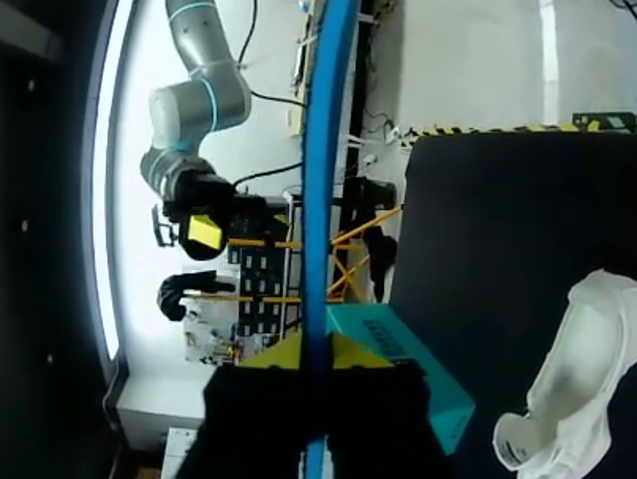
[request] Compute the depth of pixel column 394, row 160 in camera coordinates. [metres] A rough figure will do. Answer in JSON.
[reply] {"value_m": 2.6}
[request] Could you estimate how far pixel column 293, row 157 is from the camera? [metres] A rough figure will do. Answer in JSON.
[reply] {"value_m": 3.1}
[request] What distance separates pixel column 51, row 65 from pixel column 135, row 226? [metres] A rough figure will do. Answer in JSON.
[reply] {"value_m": 1.8}
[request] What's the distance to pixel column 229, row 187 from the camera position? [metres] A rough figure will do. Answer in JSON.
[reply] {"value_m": 0.4}
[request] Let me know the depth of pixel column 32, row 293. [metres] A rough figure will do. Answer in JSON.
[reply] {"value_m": 2.2}
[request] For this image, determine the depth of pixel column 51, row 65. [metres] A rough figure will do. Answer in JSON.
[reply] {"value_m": 1.9}
